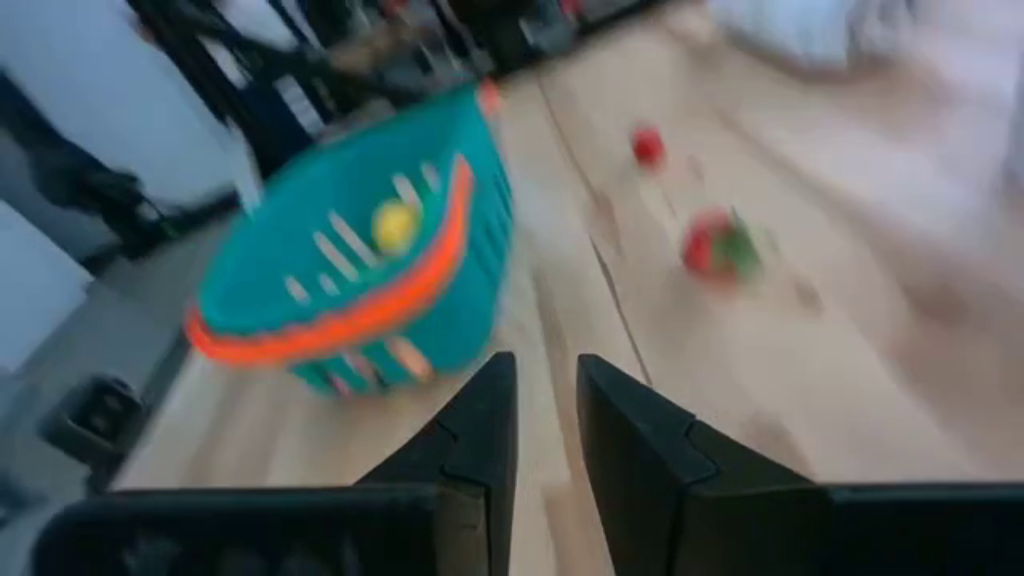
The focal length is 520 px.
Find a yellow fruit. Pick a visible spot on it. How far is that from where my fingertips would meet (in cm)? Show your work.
Where the fingertips would meet: pixel (560, 375), depth: about 10.9 cm
Yellow fruit: pixel (396, 216), depth: about 40.4 cm
Forward = object depth - fingertip depth = 40.4 - 10.9 = 29.5 cm
Right of the fingertips: about -9.9 cm
Down from the fingertips: about -7.3 cm
Distance = sqrt(forward^2 + right^2 + down^2) = sqrt(29.5^2 + (-9.9)^2 + (-7.3)^2) = 32.0 cm
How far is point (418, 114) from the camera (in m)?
0.402
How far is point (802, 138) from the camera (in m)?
0.336
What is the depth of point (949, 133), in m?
0.285
